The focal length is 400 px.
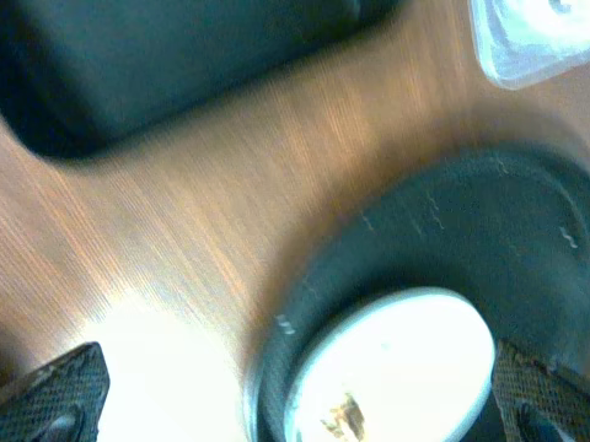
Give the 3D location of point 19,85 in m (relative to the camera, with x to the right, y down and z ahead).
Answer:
(-0.120, -0.059, 0.175)

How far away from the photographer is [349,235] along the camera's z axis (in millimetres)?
270

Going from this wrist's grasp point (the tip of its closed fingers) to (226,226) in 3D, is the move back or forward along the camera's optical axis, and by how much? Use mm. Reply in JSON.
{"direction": "forward", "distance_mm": 149}

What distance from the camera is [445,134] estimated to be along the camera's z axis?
27.5 centimetres

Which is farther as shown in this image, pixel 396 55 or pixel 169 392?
pixel 169 392

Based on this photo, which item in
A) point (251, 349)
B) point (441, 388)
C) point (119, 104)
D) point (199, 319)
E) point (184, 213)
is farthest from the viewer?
point (441, 388)

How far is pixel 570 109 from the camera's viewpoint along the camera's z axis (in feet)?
1.007

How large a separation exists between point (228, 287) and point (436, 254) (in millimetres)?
161

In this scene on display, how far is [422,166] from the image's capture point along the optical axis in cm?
27.3

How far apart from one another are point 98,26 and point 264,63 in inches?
3.16

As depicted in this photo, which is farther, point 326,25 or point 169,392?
point 169,392

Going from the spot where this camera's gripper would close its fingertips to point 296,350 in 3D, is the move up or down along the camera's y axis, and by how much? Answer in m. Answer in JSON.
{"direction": "down", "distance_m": 0.060}

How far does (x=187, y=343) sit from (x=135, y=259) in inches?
2.71

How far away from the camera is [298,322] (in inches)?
11.02

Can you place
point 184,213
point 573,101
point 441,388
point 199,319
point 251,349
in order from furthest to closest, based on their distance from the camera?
point 441,388
point 573,101
point 251,349
point 199,319
point 184,213

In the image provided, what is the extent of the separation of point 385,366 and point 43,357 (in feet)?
0.768

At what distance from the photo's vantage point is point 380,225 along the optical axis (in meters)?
0.276

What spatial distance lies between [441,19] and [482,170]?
110mm

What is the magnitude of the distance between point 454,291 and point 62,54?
309 millimetres

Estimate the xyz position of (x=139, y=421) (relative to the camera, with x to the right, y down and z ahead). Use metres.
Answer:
(-0.105, 0.136, 0.270)

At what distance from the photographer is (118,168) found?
0.696ft

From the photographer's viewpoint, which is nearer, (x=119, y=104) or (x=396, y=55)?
(x=119, y=104)

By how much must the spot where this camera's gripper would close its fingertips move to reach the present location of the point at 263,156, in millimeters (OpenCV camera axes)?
(-20, -72, 141)

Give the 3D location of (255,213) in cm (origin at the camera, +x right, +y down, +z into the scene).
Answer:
(-2.4, -0.5, 24.7)

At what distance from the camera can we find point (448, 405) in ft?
1.210

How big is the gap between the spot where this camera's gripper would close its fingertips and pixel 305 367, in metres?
0.209

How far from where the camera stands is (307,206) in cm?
25.8
